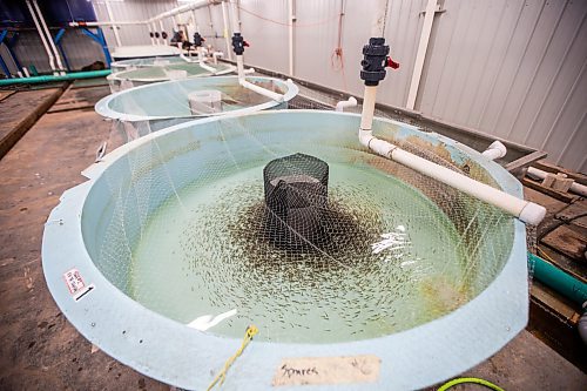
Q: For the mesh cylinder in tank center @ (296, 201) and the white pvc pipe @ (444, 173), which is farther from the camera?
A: mesh cylinder in tank center
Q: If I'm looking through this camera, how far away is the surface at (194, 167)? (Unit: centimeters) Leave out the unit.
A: 175.2
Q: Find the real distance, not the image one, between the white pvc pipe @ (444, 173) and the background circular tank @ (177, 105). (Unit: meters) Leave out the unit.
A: 2.405
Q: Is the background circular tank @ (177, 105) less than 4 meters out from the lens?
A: Yes.
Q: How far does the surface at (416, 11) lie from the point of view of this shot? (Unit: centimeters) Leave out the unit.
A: 201.8
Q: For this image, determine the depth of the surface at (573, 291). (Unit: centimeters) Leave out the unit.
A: 115.6
